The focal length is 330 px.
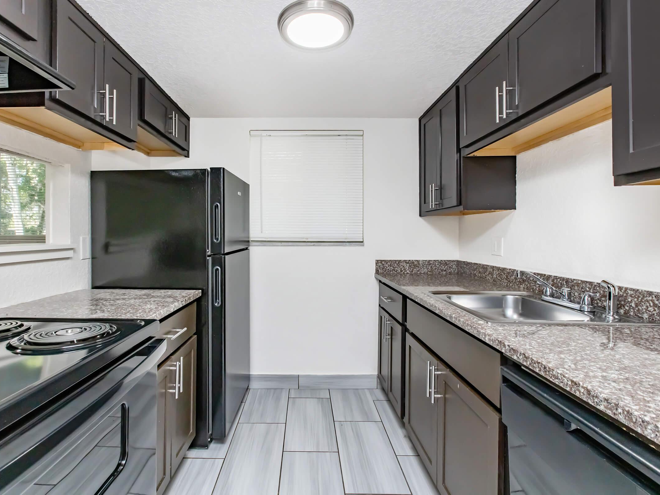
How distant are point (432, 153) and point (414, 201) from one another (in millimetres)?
456

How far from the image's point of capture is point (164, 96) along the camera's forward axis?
2.23 metres

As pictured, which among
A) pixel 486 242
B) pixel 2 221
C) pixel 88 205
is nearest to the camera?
pixel 2 221

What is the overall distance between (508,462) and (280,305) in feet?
6.76

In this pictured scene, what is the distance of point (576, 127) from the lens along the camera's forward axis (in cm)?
156

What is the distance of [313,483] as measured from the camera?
1.71m

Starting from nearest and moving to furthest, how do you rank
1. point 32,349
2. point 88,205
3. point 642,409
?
point 642,409 < point 32,349 < point 88,205

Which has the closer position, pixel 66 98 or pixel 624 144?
pixel 624 144

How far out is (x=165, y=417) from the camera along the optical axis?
58.3 inches

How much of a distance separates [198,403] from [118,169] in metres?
1.81

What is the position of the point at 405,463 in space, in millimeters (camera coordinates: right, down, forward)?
(418, 1210, 1878)

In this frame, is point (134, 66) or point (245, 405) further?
point (245, 405)

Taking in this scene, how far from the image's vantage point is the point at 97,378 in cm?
88

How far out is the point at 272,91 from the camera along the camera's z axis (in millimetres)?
2283

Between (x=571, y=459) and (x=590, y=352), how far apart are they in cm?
29

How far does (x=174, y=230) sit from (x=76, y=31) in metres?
0.99

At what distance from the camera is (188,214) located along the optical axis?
74.8 inches

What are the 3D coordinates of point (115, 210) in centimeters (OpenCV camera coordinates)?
(-129, -22, 194)

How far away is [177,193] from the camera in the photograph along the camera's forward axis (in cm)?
190

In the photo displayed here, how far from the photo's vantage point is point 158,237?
6.24 feet

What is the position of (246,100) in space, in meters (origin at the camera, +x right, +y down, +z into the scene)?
(-0.62, -1.08, 2.43)

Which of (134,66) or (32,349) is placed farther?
(134,66)

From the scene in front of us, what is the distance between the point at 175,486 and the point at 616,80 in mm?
2419
